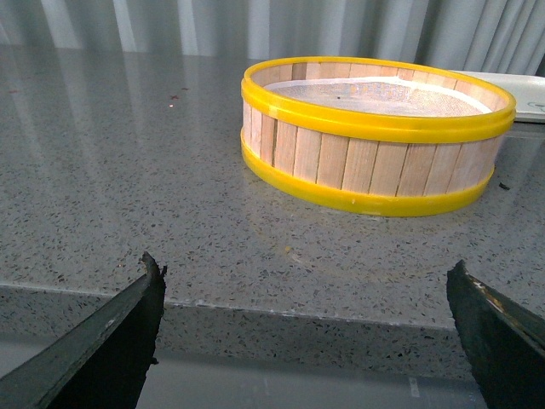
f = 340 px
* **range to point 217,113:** 40.6 cm
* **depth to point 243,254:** 19.4 cm
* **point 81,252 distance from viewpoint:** 18.9 cm
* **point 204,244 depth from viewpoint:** 19.9 cm
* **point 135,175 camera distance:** 26.6 cm
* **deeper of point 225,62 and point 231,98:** point 225,62
